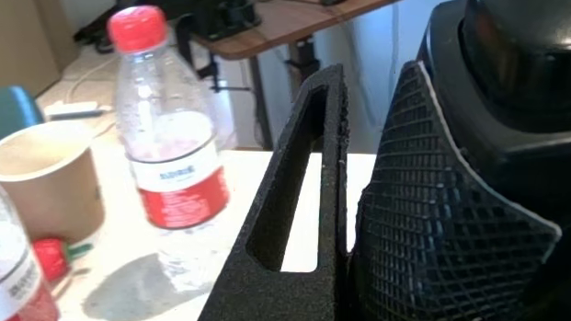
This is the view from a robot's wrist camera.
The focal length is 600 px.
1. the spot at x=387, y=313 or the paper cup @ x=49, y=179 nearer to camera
The spot at x=387, y=313.
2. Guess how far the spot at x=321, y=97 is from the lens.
12.1 centimetres.
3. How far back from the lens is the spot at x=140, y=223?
54.8 centimetres.
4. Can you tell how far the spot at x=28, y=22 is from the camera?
269.8 centimetres.
